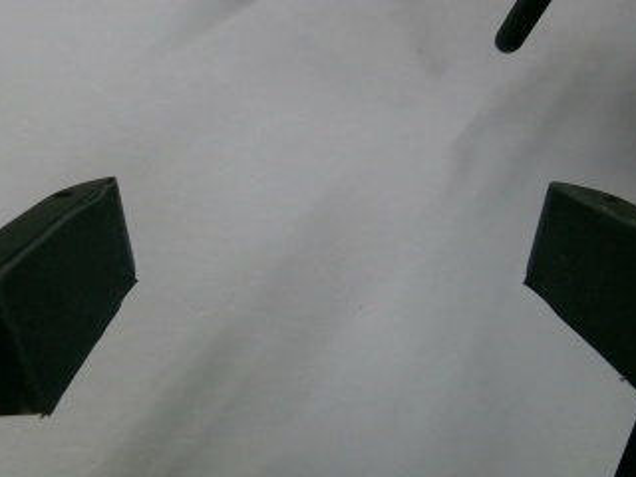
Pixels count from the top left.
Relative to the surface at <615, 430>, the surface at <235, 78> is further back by 42 mm.
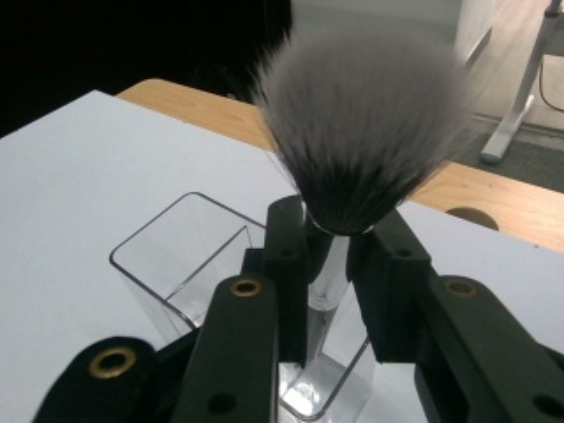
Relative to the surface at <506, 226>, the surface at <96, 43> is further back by 800 mm.
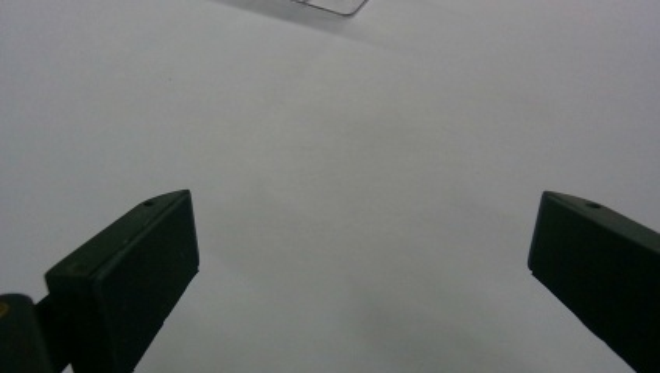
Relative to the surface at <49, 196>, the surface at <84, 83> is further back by 46 mm.
